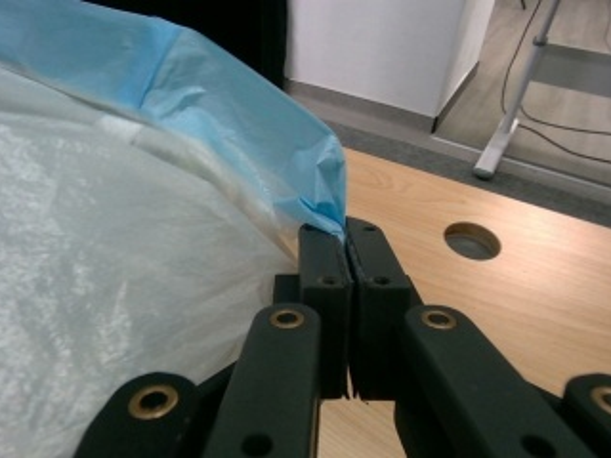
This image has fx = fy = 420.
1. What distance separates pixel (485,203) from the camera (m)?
0.414
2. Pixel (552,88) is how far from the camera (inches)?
83.9
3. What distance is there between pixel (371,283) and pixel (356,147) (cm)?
164.1
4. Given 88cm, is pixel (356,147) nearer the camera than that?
no
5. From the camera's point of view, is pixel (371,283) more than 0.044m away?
yes
